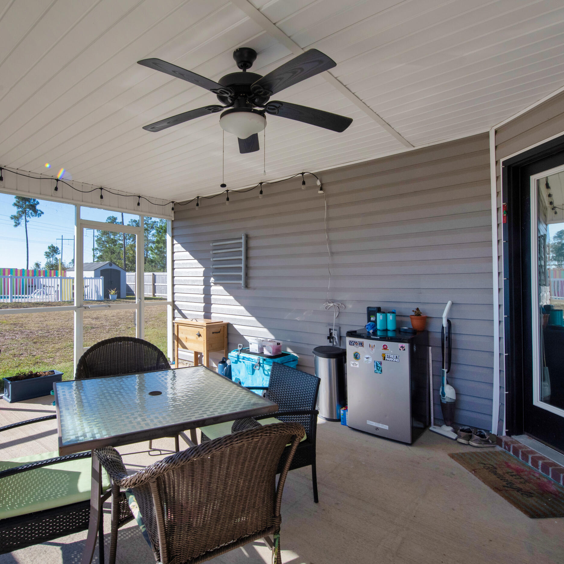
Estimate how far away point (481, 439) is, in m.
2.772
